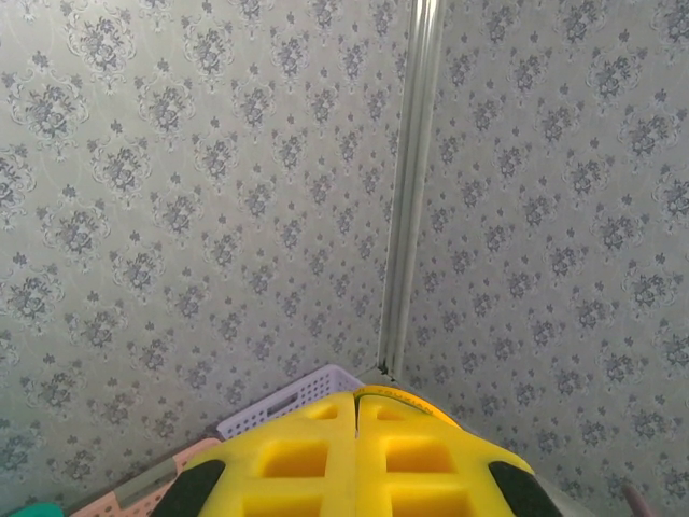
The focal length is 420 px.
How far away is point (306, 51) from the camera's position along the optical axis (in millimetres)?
589

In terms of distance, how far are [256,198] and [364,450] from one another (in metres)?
0.579

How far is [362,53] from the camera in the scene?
0.654 meters

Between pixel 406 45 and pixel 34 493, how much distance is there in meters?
0.849

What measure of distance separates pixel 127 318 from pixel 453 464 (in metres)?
0.569

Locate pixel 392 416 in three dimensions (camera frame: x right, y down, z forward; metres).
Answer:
(0.008, 0.030, 0.080)

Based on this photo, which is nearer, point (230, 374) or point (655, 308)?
point (655, 308)

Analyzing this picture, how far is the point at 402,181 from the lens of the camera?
803mm

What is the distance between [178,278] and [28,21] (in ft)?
1.034

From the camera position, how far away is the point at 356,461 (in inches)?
2.50

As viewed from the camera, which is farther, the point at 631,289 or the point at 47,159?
the point at 631,289

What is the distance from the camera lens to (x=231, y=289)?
25.12 inches

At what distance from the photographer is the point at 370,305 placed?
886 millimetres

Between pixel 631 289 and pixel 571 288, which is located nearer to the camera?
pixel 631 289

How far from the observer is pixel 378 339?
3.111 feet

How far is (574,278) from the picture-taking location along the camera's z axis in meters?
0.633

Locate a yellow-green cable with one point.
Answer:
(429,407)

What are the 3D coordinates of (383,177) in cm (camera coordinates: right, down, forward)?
(6.3, -15.1, 78.1)
